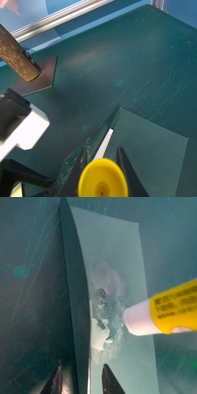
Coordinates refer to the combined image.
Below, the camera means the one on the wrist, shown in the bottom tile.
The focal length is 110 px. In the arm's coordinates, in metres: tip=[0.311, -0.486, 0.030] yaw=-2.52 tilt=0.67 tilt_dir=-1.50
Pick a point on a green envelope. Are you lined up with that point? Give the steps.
Green envelope: at (111, 248)
Where the gripper would land if it went straight down: (80, 361)
Gap right in the image ~ 0.039 m
Gap up in the image ~ 0.111 m
Image right, in the arm's axes = (cos(yaw), sin(yaw)) = (cos(-2.52), sin(-2.52)) = (-0.813, -0.582)
Image up, in the arm's axes = (-sin(yaw), cos(yaw)) = (0.582, -0.813)
Move = gap right * image right + gap up * image up = 0.039 * (-0.813, -0.582) + 0.111 * (0.582, -0.813) = (0.033, -0.113) m
Target = tip + move = (0.311, -0.486) + (0.033, -0.113) = (0.344, -0.599) m
Distance to move = sqrt(0.033**2 + (-0.113)**2) = 0.118 m
Lined up (within 0.02 m)? 0.118 >= 0.02, so no
